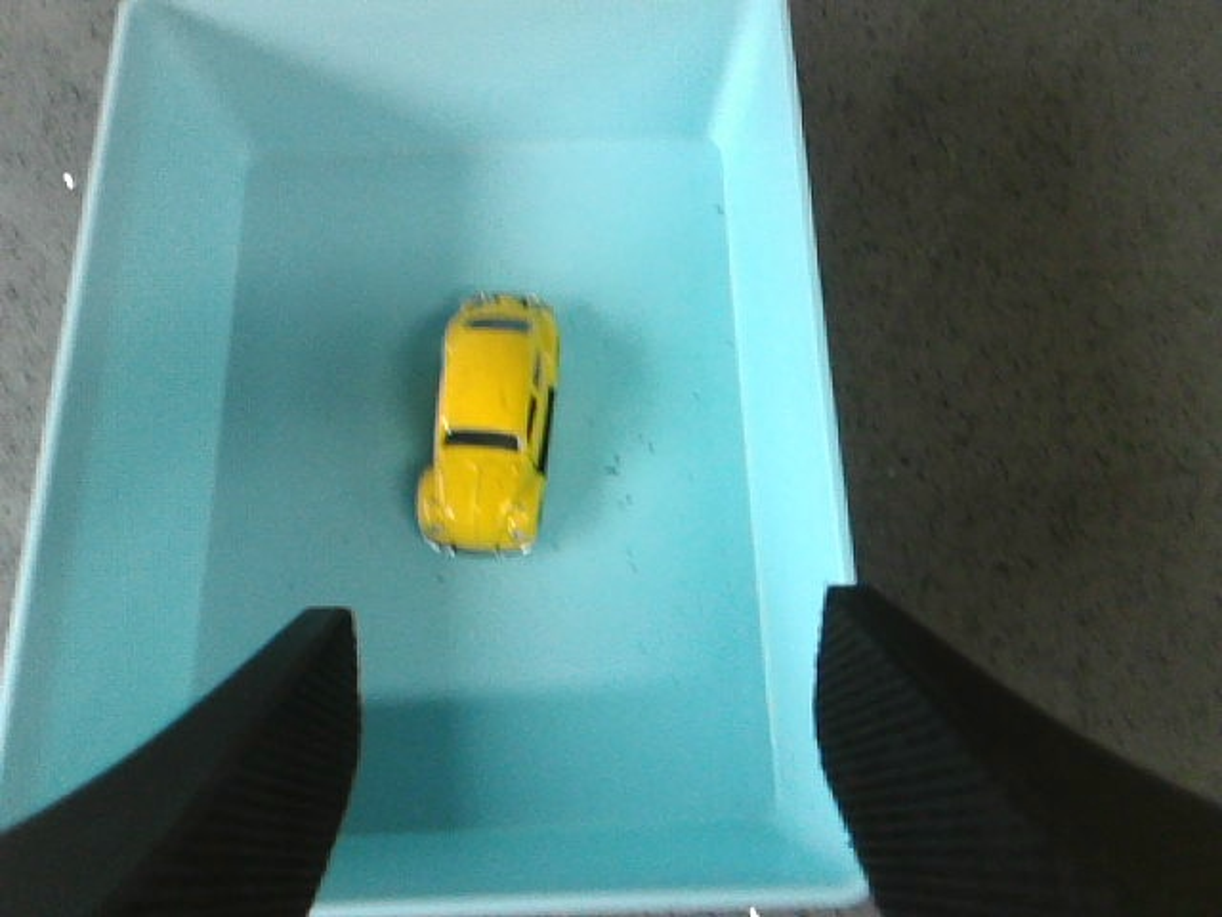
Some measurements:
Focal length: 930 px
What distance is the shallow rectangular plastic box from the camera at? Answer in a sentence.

Its depth is about 33.8 cm.

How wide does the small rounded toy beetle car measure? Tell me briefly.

Just about 4.2 cm.

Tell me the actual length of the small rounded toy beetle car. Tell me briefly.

Somewhere around 10.2 cm.

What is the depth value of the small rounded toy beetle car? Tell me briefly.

Somewhere near 34.3 cm.

